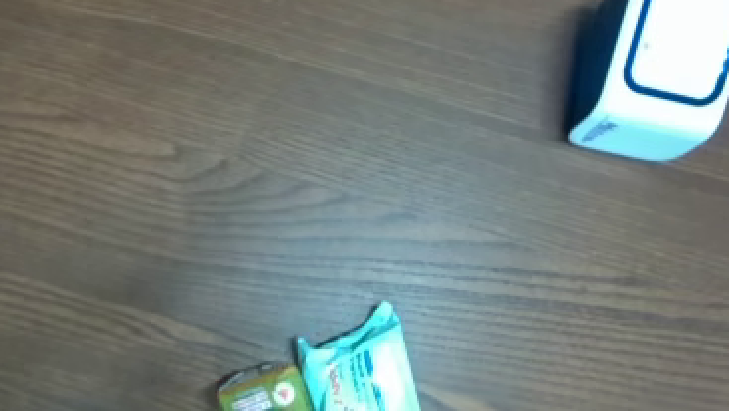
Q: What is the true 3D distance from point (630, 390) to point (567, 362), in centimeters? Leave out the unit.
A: 5.3
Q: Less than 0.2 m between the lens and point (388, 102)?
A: No
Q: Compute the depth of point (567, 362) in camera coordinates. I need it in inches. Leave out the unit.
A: 19.5
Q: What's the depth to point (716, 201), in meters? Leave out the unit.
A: 0.547
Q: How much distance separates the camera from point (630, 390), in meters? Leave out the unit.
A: 0.502
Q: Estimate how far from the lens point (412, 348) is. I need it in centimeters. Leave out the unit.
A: 47.3
